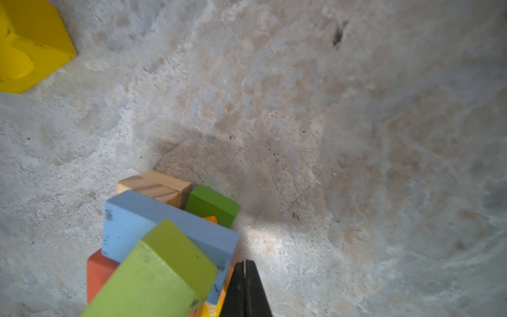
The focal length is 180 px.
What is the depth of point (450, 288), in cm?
10.4
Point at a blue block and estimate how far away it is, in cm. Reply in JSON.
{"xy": [134, 213], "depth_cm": 7.8}
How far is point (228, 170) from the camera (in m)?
0.112
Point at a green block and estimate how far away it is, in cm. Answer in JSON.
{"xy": [206, 204], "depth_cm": 10.2}
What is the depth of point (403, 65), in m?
0.085
